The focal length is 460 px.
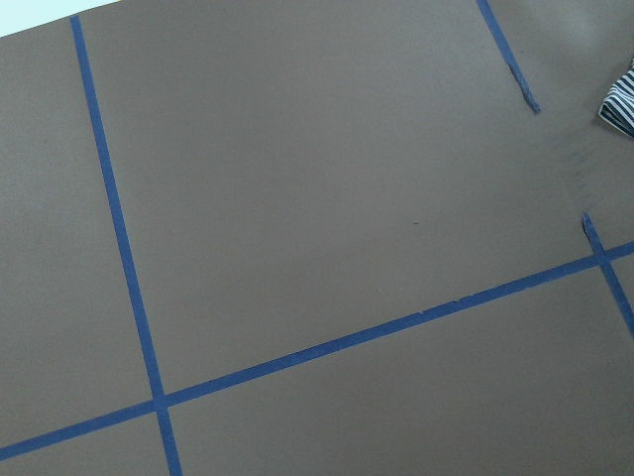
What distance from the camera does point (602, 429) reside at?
14.81 inches

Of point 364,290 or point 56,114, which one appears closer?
point 364,290

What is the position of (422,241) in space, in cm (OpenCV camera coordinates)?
(9.5, 0.1, 41.6)

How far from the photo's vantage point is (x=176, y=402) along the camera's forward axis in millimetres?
394

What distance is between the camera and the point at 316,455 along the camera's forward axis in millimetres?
380

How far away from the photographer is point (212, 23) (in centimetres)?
47.2

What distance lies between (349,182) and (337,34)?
15.8 cm

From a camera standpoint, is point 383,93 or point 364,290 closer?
point 364,290

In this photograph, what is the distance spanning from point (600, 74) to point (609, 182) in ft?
0.362

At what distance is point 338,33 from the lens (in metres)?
0.465

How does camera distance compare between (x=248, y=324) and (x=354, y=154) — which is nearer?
(x=248, y=324)

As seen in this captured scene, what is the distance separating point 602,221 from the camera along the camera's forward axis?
1.356ft

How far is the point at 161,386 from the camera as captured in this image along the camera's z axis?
0.397 meters

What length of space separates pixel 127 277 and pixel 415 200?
272 mm

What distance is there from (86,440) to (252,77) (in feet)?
1.188

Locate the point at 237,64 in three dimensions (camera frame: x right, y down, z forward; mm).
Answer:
(-80, -176, 461)

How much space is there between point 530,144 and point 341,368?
10.66 inches

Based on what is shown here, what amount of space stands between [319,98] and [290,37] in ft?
0.245

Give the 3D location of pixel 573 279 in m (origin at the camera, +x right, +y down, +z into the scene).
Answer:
(0.224, 0.034, 0.403)

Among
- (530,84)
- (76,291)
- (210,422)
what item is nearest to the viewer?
(210,422)

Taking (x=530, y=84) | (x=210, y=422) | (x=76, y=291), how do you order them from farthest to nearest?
(x=530, y=84), (x=76, y=291), (x=210, y=422)

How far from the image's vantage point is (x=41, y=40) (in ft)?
1.561

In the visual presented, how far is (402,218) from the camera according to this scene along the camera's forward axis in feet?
1.380
